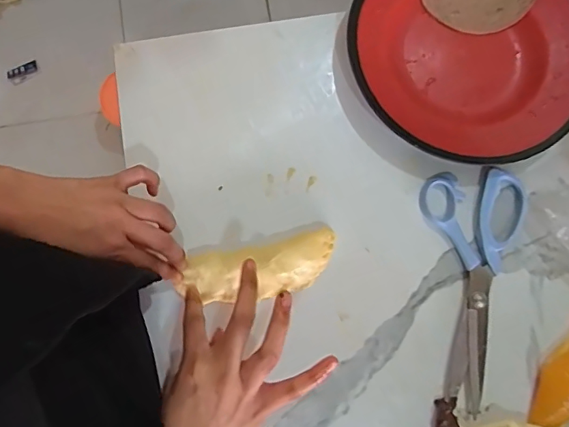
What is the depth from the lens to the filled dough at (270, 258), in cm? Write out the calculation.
Edge pixels: (174, 287), (333, 251)
Physical size across the line of sight ≈ 13.5 cm
Apparent size = √((333 - 174)² + (287 - 251)²) = 163 px
Focal length ≈ 500 px
Distance from the camera = focal length · physical size / apparent size = 500 · 13.5 / 163 = 41.4 cm
